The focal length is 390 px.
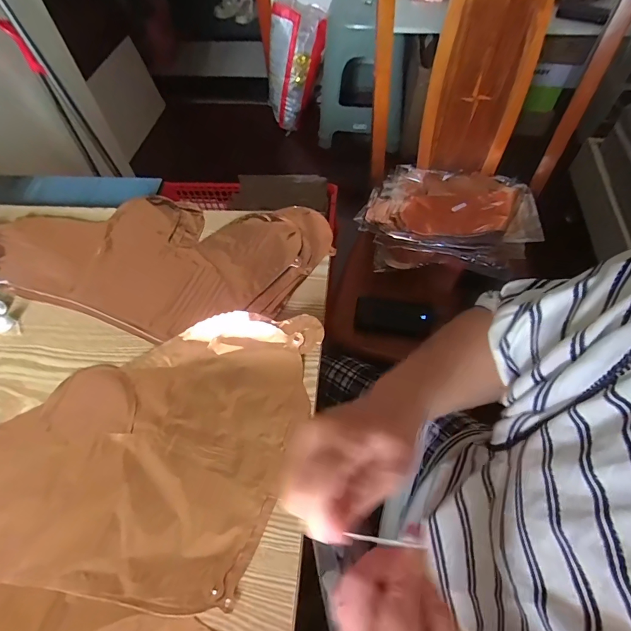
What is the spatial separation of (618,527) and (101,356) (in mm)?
475

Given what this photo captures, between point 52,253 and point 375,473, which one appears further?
point 52,253

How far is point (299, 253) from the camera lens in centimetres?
49.8

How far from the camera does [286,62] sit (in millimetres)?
1918

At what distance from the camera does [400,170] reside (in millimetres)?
960

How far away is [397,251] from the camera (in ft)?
2.751

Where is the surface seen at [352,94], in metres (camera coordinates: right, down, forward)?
(0.183, -1.095, 1.921)

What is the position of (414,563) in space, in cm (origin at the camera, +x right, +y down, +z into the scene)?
(6.0, 15.0, 23.4)

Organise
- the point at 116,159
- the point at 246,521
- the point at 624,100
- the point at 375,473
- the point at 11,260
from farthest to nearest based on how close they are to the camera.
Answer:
the point at 624,100 → the point at 116,159 → the point at 11,260 → the point at 246,521 → the point at 375,473

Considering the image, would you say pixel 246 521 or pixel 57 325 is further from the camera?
pixel 57 325

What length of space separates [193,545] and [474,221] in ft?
2.549

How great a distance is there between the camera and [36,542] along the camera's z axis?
0.344m

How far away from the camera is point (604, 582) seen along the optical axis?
0.705ft

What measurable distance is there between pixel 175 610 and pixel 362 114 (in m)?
2.015

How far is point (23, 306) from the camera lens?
1.584ft

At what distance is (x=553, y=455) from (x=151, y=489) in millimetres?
336

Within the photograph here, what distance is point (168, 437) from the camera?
383 mm

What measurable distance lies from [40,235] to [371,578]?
594 mm

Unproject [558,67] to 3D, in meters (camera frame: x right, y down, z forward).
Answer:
(1.306, -1.336, 2.082)

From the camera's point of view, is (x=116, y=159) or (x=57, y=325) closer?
(x=57, y=325)

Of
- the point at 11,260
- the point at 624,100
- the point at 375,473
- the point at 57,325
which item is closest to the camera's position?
the point at 375,473

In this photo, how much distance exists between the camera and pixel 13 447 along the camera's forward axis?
1.279ft

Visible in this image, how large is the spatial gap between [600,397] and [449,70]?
0.905 m
